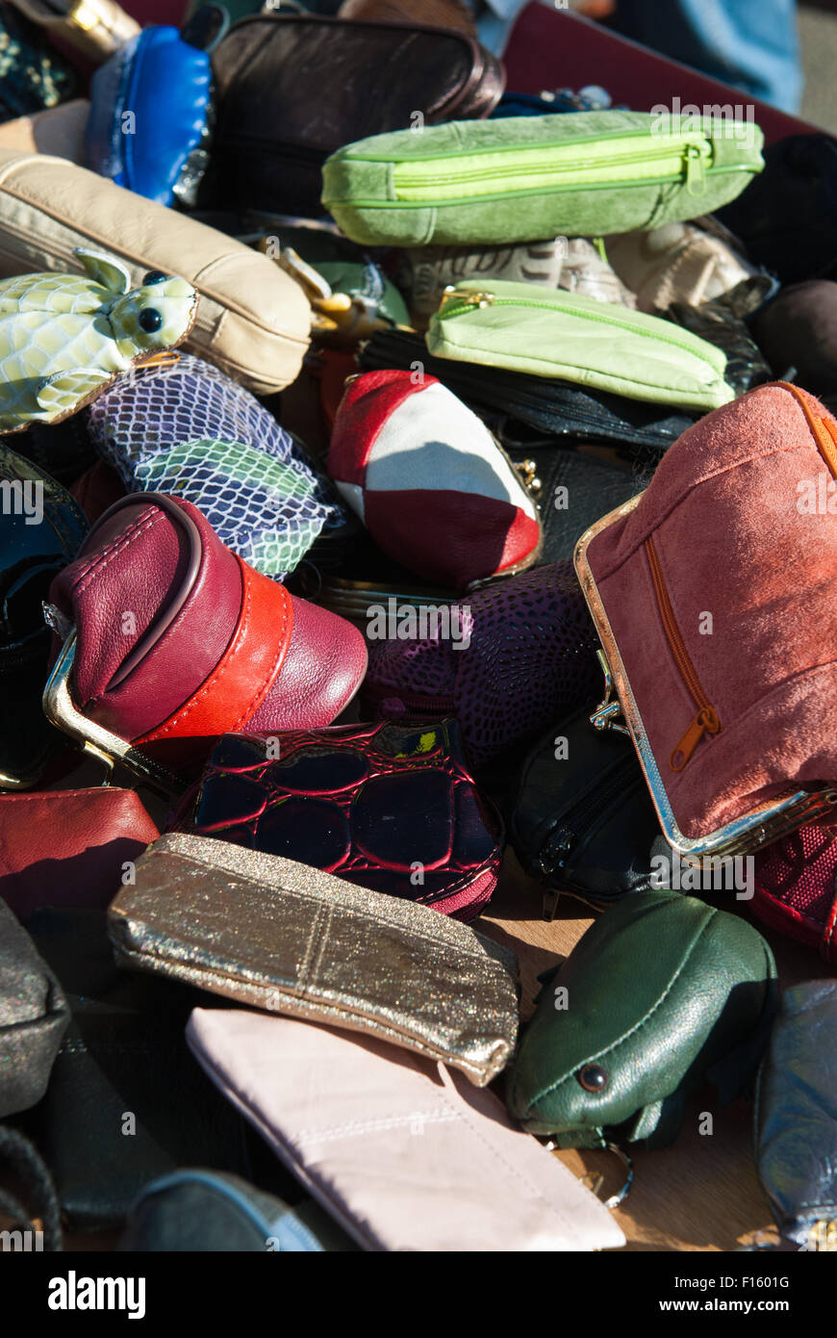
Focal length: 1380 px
<question>The snakeskin pattern purse located at x=215, y=460 is how far from the camera? In inches, please. No need to be exact. Digits only.</question>
<answer>21</answer>
<question>Which is closer to where the photo was taken from, the red leather coin purse located at x=186, y=645 or the green zippered pouch located at x=539, y=175?</question>
<answer>red leather coin purse</answer>
<question>How far away does the dark brown leather bag sit from the point where this was shot? In inches, please. No need to be exact. Digits only.</question>
<answer>27</answer>
<question>Quick one: point x=256, y=898 or point x=619, y=601, which is farther out from the camera?</question>
<answer>point x=619, y=601</answer>
<question>Give me the range from the camera to the purple snakeskin purse located at x=359, y=809. In inches, please. No need to be exact. Digits only.</question>
<answer>18</answer>
<question>Given point x=242, y=909 and point x=648, y=249, return the one farther from the camera.</question>
<answer>point x=648, y=249</answer>
<question>The dark brown leather bag located at x=330, y=99 and the green zippered pouch located at x=539, y=175: distance? In inches, please. No need to be exact. Digits only.</question>
<answer>5</answer>
